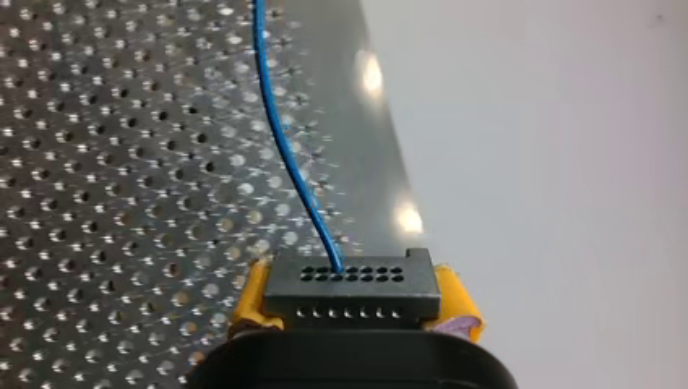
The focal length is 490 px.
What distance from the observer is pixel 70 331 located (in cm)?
30.6

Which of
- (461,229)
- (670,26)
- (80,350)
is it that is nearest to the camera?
(80,350)

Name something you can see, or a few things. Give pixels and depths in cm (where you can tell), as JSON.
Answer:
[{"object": "thin blue cable", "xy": [283, 138]}, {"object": "black multi-pin connector block", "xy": [352, 286]}, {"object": "perforated metal tabletop", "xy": [122, 177], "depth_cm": 31.5}]

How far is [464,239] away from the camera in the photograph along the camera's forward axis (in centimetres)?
35.2

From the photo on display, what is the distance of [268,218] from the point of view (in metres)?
0.329

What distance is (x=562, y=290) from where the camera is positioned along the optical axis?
362mm

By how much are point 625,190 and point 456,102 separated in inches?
5.84

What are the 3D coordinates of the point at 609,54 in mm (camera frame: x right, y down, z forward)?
(204, -119, 380)

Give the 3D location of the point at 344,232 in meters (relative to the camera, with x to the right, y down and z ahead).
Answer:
(-0.001, 0.017, 0.336)

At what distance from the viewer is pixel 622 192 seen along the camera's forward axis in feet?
1.230

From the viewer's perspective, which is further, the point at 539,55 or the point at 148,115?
the point at 539,55

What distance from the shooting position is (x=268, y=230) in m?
0.329

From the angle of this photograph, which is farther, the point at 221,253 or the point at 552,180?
the point at 552,180

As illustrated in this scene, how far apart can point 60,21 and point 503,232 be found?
330mm

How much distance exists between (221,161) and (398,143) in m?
0.123

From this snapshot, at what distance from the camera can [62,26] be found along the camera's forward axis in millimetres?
313

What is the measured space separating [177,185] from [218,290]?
0.243 feet

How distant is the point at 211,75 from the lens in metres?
0.329
